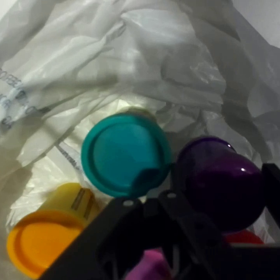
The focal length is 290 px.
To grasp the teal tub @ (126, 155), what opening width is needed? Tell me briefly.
roughly 5.0 cm
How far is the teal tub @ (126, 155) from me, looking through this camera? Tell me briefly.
Depth: 16.0 cm.
